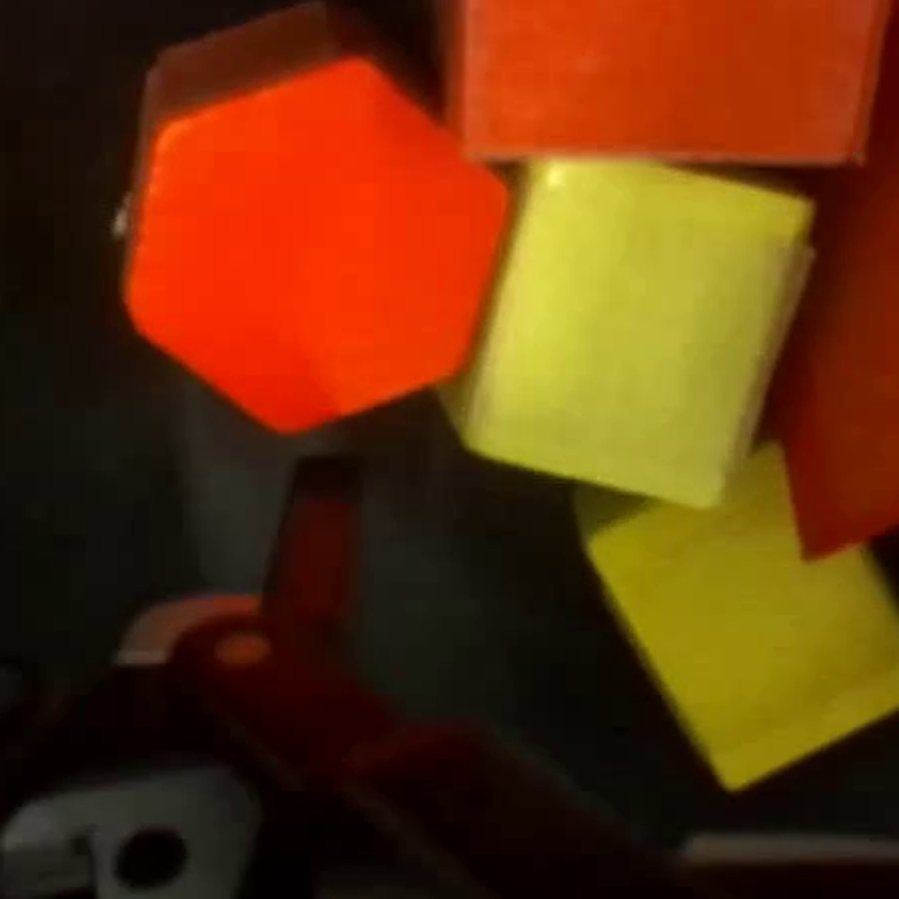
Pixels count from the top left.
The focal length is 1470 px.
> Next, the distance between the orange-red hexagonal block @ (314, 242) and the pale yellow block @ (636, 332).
3.3 centimeters
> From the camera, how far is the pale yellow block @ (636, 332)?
14.6 centimeters
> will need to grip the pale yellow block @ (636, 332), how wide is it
3.0 centimeters
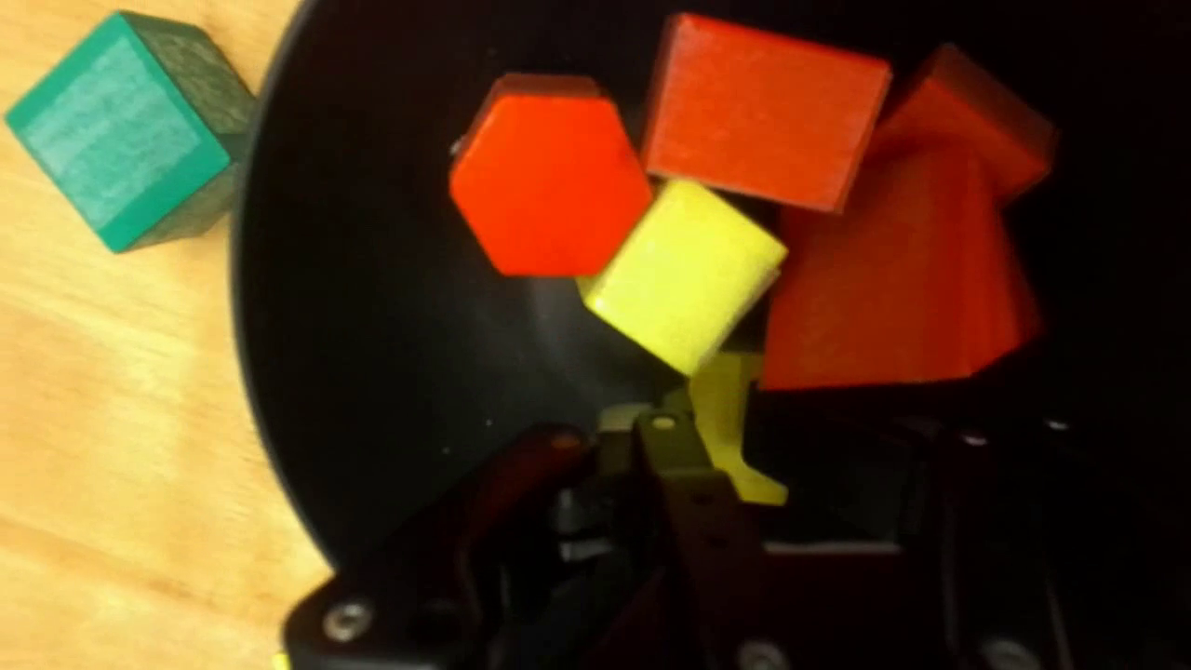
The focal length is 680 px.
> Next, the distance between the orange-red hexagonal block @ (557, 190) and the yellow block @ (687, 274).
3.1 centimeters
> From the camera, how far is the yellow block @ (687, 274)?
13.7 centimeters
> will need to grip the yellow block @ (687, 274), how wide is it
3.3 centimeters
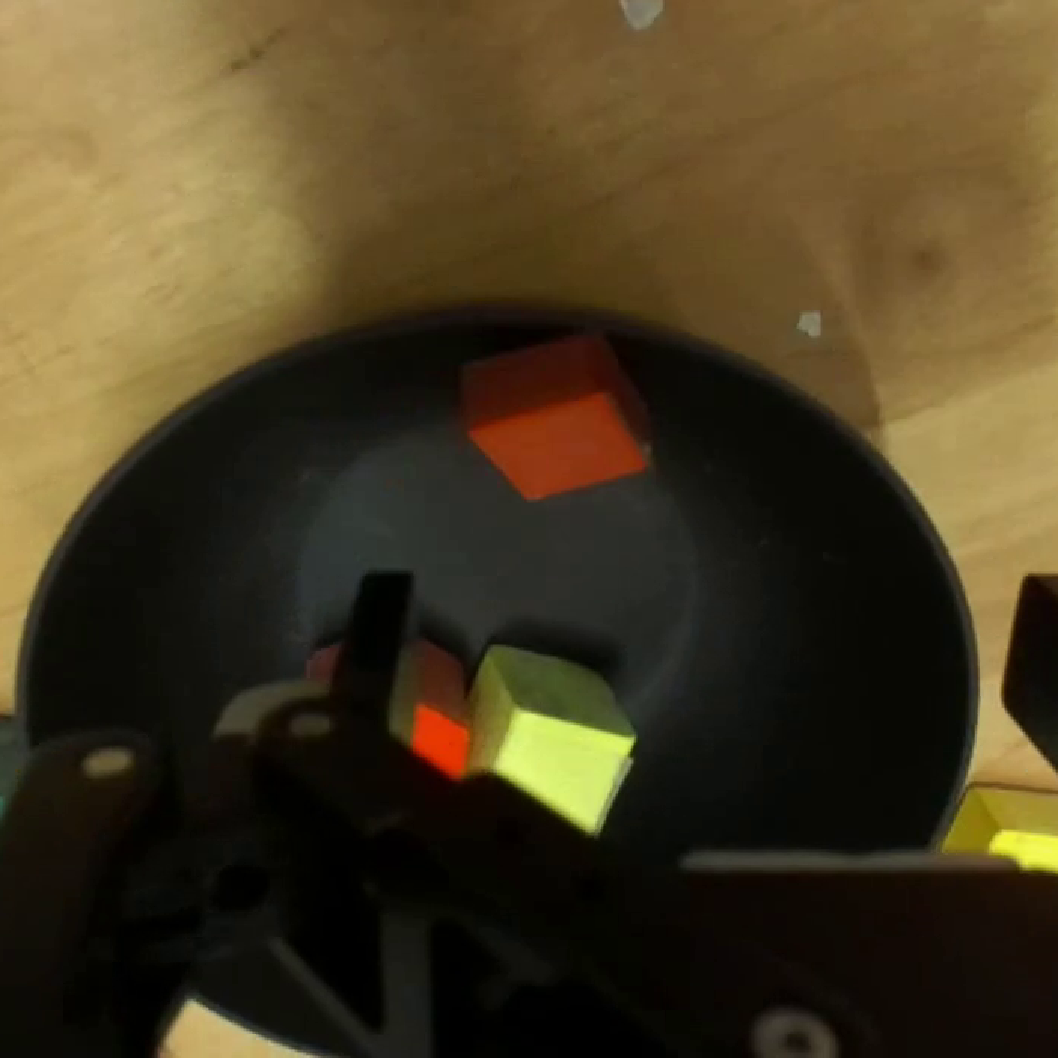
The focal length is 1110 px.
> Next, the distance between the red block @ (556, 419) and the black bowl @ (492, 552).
5.8 centimeters
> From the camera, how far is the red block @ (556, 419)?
20.1 centimeters
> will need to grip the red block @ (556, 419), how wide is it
3.2 centimeters
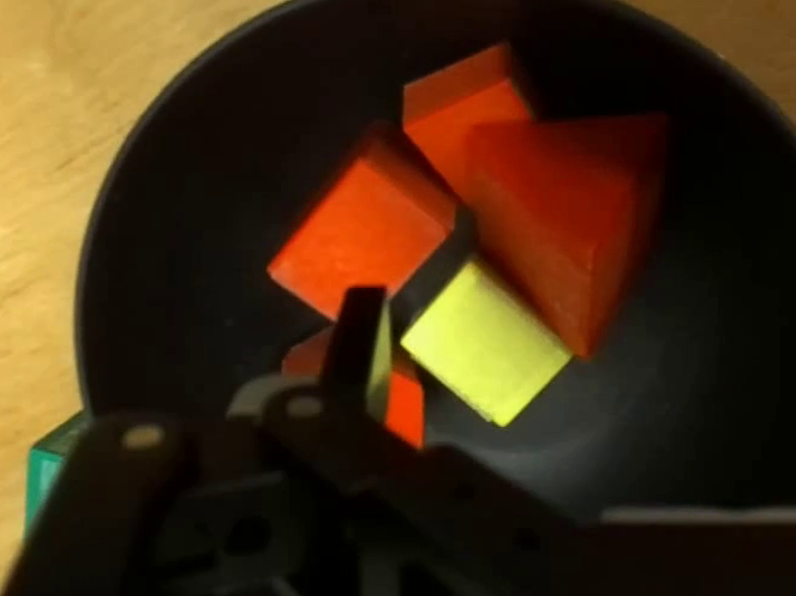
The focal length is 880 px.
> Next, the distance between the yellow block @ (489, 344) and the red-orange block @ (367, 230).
4.0 centimeters
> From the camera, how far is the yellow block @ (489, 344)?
21.3 centimeters
